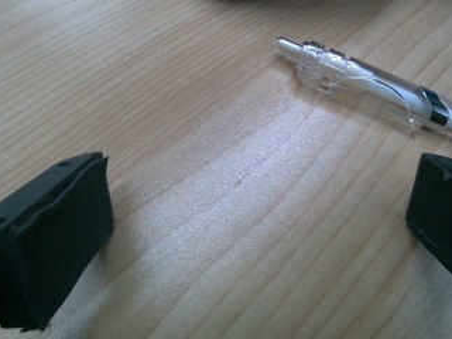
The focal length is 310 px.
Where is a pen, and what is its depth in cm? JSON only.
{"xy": [336, 74], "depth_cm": 11.0}
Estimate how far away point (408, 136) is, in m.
0.11
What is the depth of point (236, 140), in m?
0.11
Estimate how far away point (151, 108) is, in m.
0.11
